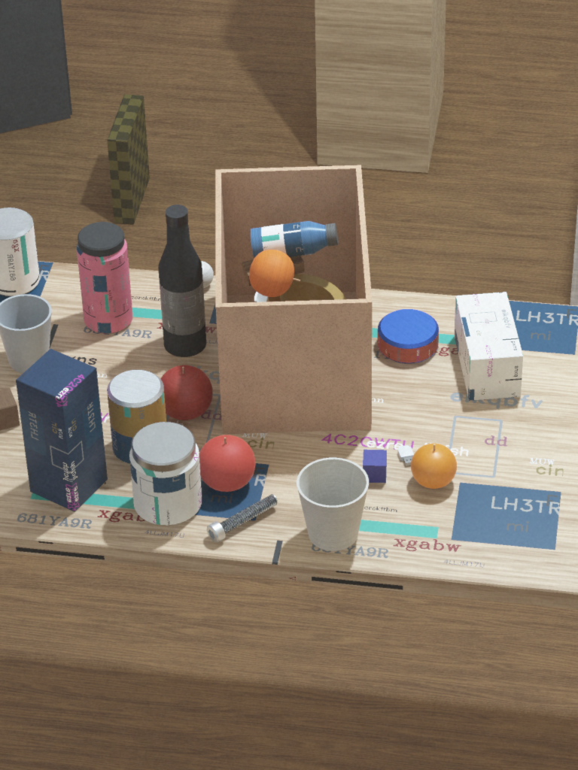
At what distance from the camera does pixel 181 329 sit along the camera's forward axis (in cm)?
318.3

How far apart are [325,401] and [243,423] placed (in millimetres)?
115

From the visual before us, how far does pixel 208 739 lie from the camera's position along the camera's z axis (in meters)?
3.629

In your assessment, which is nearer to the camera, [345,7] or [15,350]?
[15,350]

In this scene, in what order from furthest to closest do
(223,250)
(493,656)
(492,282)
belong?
(492,282), (493,656), (223,250)

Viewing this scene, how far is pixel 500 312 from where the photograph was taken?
124.40 inches

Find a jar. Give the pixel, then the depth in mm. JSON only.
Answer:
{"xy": [165, 474], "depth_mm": 2902}

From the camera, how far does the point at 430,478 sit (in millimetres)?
2974

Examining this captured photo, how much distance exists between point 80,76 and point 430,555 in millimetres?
2402

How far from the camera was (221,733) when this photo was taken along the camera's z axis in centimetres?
363.7

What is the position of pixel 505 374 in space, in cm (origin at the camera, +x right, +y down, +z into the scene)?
(29.1, -1.5, 310.8)

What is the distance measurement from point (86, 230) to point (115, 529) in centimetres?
46.3

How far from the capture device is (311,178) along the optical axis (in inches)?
125.20

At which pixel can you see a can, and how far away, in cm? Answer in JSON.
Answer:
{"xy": [408, 336], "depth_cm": 318.5}

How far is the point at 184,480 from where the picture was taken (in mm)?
2916

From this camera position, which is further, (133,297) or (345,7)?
(345,7)

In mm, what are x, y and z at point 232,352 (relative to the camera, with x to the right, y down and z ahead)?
(-73, -43, 3000)

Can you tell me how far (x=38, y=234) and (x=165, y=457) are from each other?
1804 millimetres

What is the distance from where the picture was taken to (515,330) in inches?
123.23
